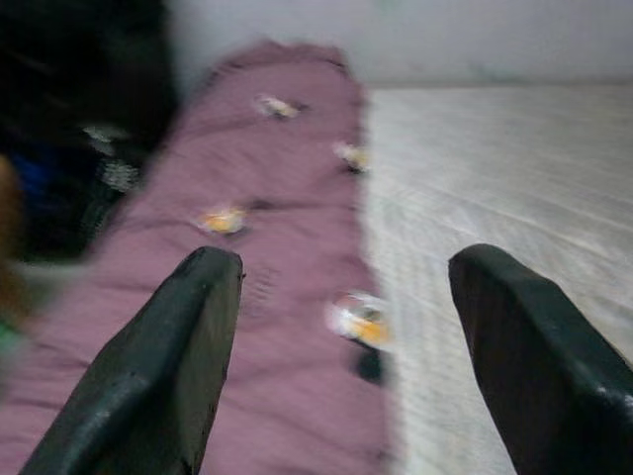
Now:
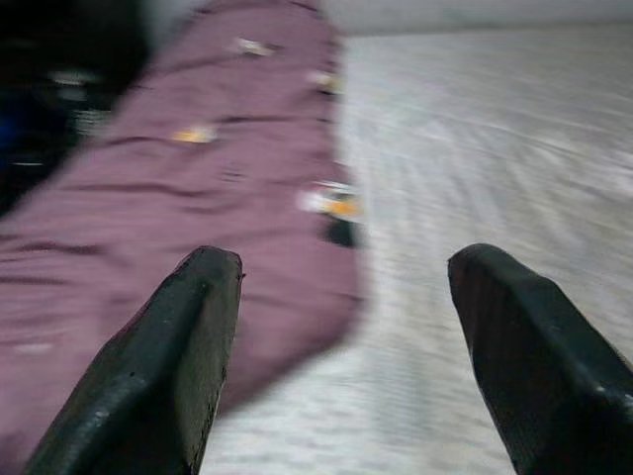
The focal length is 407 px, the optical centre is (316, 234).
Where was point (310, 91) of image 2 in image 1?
[338, 168]
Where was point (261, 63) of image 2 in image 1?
[288, 128]
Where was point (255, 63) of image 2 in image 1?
[282, 127]
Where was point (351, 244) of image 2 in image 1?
[381, 381]
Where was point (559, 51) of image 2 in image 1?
[587, 119]
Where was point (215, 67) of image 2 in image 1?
[241, 131]
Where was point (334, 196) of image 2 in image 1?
[364, 313]
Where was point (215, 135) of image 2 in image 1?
[243, 222]
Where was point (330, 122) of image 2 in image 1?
[358, 210]
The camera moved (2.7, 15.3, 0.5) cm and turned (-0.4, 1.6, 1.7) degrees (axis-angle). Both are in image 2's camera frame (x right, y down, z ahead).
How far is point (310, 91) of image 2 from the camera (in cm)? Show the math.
In image 1: (338, 168)
Lens distortion: small
With the camera's turn undone = (338, 168) rotated by (0.4, -1.6, -1.7) degrees = (325, 165)
Disparity in y = 165 - 91 = 74 px
Pixels from centre = 165 - 234 = -69 px
Depth = (focal length * move down - pixels from centre * move ahead) / disparity = (407 * 15.3 - (-69) * 0.5) / 74 = (6227.1 - (-34.5)) / 74 = 6261.6 / 74 = 84.6 cm
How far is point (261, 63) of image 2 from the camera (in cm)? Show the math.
In image 1: (288, 128)
Lens distortion: small
With the camera's turn undone = (288, 128) rotated by (0.4, -1.6, -1.7) degrees = (273, 126)
Disparity in y = 126 - 63 = 63 px
Pixels from centre = 126 - 234 = -108 px
Depth = (focal length * move down - pixels from centre * move ahead) / disparity = (407 * 15.3 - (-108) * 0.5) / 63 = (6227.1 - (-54)) / 63 = 6281.1 / 63 = 99.7 cm
